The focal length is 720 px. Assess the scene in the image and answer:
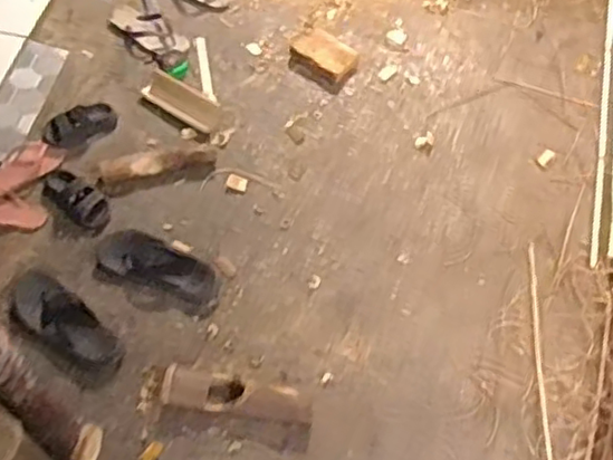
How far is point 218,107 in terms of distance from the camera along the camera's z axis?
190.2 cm

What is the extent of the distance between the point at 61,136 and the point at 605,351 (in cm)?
136.8

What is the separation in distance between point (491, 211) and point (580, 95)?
461 mm

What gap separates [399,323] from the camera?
5.160ft

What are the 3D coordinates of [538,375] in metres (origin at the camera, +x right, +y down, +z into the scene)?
(0.487, 0.306, 1.500)

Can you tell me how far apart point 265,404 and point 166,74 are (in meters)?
0.964

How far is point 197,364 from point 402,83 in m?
0.960

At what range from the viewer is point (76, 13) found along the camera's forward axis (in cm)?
202.8

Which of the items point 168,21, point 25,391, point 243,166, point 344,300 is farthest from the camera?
point 168,21

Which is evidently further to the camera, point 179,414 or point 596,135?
point 596,135

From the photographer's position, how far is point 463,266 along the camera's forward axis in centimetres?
166.1

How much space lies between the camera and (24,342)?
145.4 centimetres

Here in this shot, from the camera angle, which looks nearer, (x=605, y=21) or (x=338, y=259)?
(x=338, y=259)

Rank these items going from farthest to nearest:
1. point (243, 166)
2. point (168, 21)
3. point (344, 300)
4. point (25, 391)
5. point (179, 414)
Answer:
point (168, 21) → point (243, 166) → point (344, 300) → point (179, 414) → point (25, 391)

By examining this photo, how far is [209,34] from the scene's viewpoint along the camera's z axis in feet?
6.698

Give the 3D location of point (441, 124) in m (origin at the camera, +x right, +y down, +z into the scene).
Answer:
(0.359, -0.280, 1.899)

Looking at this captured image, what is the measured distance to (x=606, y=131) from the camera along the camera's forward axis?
1.846 meters

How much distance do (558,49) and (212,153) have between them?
40.62 inches

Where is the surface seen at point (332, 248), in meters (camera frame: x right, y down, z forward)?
(0.061, 0.044, 1.691)

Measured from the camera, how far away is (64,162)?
5.725ft

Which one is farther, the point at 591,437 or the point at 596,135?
the point at 596,135

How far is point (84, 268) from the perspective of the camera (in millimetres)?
1614

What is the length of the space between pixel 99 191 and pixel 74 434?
65.6cm
